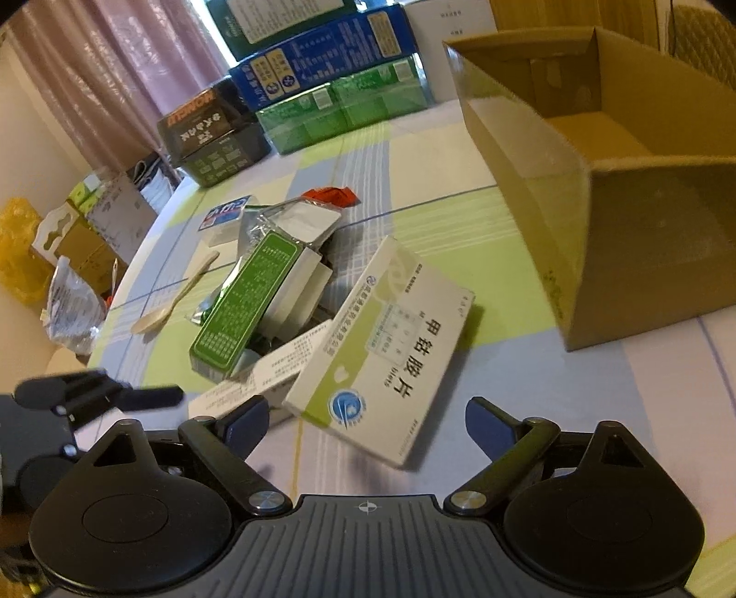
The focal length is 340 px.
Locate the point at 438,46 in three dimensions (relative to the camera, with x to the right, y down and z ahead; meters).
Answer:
(0.103, -0.401, 0.384)

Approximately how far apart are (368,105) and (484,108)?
290 mm

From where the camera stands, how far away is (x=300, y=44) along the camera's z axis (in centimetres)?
37.1

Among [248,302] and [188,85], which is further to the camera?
[188,85]

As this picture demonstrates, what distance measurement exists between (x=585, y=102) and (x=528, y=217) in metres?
0.294

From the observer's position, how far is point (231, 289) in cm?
22.0

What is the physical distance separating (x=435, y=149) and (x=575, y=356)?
303 millimetres

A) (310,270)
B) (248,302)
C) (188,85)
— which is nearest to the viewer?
(248,302)

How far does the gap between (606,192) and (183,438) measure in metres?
0.160

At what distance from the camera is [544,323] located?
205mm

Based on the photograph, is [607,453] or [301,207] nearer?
[607,453]

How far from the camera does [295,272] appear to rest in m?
0.240

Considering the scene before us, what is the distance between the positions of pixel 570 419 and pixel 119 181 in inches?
60.89

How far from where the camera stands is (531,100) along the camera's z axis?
329mm

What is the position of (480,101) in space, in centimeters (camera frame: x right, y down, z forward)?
(9.1, -17.4, 22.7)

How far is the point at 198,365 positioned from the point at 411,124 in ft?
1.392

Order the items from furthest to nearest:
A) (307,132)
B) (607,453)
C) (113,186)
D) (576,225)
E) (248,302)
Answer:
(113,186)
(307,132)
(248,302)
(576,225)
(607,453)

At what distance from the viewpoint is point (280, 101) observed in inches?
17.63

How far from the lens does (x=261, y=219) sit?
29.0 centimetres

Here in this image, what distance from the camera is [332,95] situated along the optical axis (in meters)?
0.438

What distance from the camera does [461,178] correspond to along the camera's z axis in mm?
326

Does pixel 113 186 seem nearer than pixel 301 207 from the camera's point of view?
No

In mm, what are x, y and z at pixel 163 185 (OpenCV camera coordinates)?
(-951, -615, 1309)
